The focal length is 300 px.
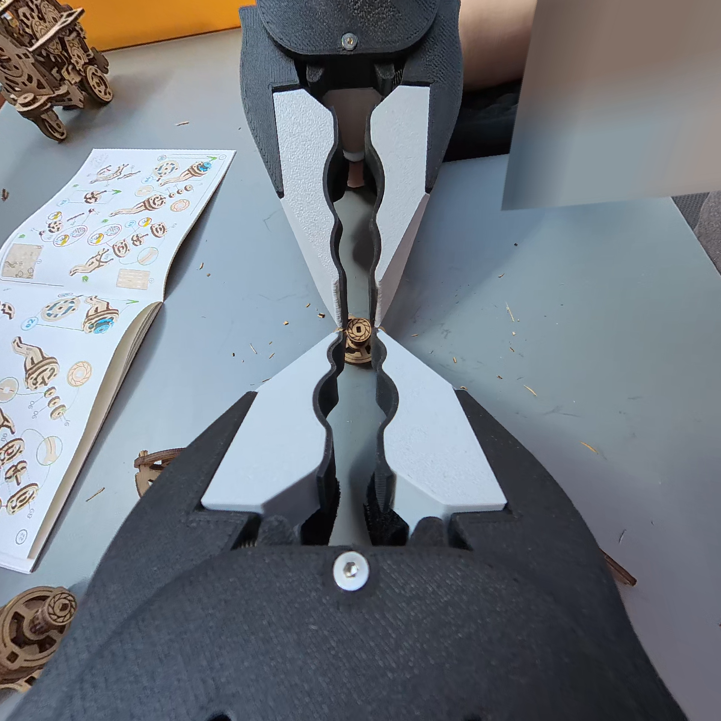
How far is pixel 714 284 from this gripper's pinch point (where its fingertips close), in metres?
0.197

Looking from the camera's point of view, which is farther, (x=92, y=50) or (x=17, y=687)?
(x=92, y=50)

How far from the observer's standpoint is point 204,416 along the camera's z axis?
0.167m

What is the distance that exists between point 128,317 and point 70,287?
7.2 cm

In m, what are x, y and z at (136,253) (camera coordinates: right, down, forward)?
(-0.156, -0.074, 0.210)

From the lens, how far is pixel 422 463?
0.238 ft

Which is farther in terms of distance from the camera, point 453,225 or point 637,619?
point 453,225

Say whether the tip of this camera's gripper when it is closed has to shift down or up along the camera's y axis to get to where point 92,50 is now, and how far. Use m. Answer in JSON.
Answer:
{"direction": "up", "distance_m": 0.279}

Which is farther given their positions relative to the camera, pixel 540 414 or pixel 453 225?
pixel 453 225

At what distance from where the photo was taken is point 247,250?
212 mm

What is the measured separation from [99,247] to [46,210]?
81 millimetres

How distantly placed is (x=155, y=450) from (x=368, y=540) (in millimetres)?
121

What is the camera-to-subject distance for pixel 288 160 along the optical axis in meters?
0.132

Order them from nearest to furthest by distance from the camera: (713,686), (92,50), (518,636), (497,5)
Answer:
1. (518,636)
2. (713,686)
3. (497,5)
4. (92,50)

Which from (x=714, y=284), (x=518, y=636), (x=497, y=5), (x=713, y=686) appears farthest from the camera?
(x=497, y=5)

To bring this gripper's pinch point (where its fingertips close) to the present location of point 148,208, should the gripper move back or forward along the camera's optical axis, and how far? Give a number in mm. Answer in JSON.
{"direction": "forward", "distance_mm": 78}

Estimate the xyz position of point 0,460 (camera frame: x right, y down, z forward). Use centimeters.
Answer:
(-19.3, 5.4, 16.2)

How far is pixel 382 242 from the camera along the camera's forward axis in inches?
5.42

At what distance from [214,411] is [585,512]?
0.186 metres

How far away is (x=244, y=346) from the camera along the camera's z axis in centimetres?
18.2

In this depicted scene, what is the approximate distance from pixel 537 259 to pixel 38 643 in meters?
0.301

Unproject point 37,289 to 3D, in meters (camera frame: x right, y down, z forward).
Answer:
(-0.225, -0.050, 0.211)

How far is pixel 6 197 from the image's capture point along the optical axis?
0.263 meters

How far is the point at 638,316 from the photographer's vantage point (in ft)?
0.538

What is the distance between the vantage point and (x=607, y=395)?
0.491ft

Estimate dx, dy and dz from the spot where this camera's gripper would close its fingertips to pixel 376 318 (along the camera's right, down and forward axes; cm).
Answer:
(0.8, -0.7, -0.2)

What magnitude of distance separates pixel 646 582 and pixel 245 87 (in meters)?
0.260
